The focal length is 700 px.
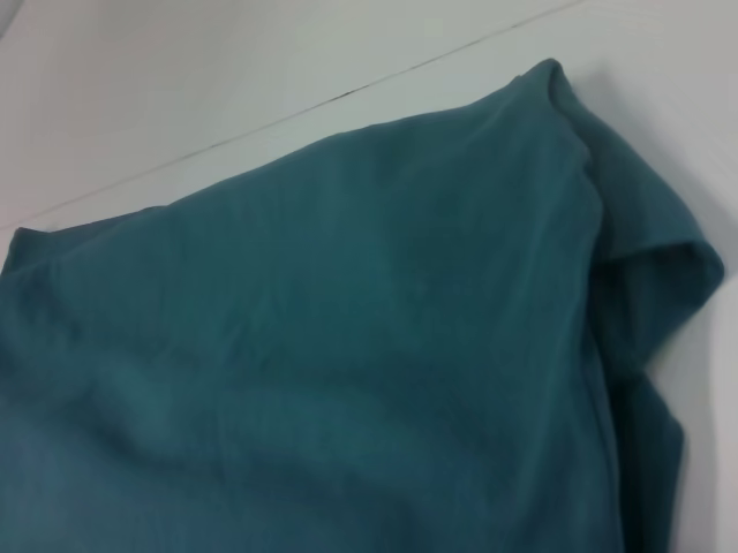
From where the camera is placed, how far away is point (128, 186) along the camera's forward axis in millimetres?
549

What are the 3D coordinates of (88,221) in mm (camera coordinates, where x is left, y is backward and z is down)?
(226, -554, -45)

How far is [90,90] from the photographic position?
711 millimetres

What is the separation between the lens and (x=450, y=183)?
1.066ft

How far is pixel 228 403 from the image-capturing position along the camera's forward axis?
346 millimetres

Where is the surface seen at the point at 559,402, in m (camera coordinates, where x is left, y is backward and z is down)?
(-0.064, -0.244, 0.043)

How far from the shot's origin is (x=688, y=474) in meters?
0.221

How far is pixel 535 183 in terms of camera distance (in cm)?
29.6

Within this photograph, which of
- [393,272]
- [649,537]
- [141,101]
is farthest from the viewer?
[141,101]

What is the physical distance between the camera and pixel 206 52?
0.601m

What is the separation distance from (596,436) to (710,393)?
39 mm

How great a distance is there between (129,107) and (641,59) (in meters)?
0.465

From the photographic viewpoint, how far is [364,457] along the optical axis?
0.284 metres

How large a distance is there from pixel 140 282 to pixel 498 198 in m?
0.253

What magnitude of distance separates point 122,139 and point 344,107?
0.847 feet

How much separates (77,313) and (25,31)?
2.277ft

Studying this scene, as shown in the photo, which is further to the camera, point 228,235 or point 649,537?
point 228,235

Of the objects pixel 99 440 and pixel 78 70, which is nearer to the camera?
pixel 99 440

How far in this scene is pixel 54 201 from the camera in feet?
2.015

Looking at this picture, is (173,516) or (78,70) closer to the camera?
(173,516)

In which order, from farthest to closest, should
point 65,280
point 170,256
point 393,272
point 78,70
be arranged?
point 78,70, point 65,280, point 170,256, point 393,272

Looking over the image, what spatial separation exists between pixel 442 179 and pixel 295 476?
0.492 ft

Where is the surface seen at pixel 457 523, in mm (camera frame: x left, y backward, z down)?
(-29, -249, 87)
